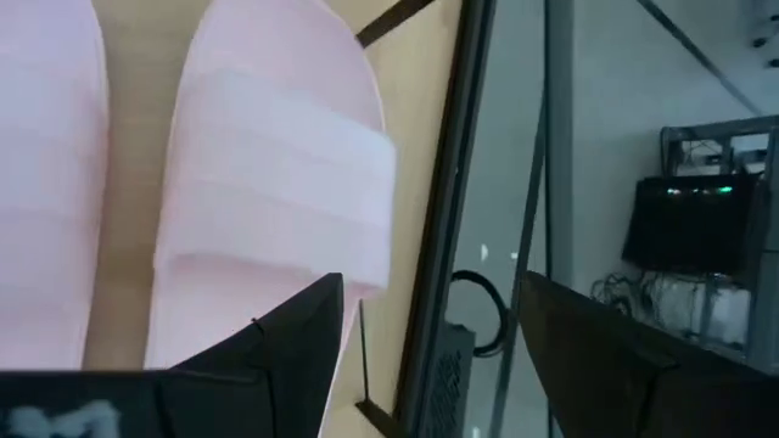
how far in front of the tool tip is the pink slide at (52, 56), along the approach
5.4 cm
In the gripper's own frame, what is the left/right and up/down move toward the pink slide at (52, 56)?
left: 13.1 cm; up: 6.2 cm
